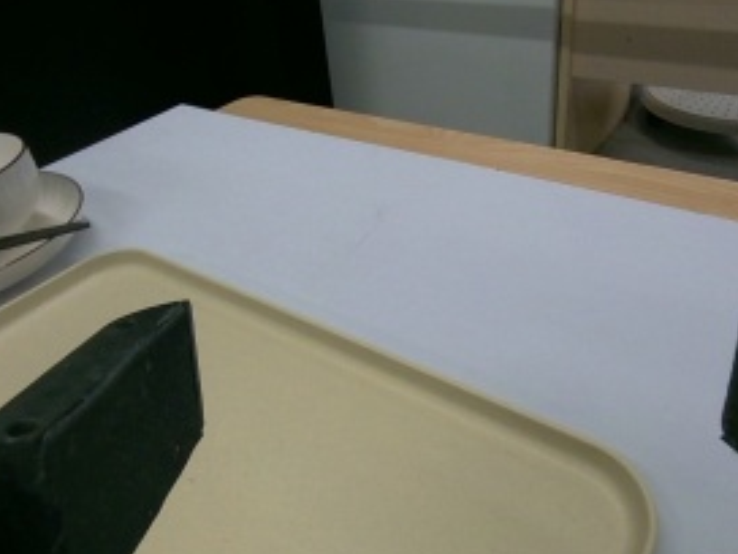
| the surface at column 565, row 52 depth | 137.6 centimeters |
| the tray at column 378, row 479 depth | 24.9 centimeters |
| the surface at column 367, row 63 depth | 168.4 centimeters |
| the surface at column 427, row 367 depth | 28.4 centimeters |
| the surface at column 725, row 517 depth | 21.5 centimeters |
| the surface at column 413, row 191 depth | 45.5 centimeters |
